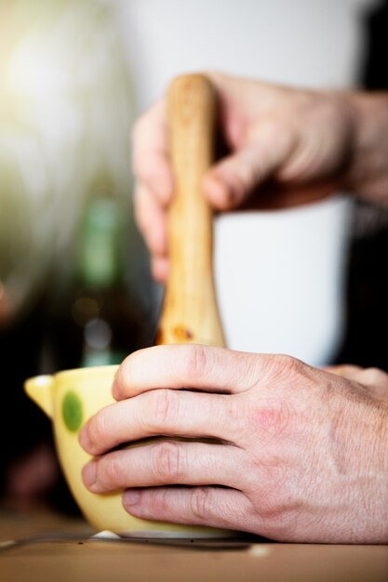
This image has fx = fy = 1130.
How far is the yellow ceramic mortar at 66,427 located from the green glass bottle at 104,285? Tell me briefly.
Looks like 0.381 meters.
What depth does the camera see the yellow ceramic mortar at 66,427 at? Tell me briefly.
0.577 meters or so.
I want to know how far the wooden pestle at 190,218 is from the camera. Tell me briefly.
About 0.657 meters from the camera.
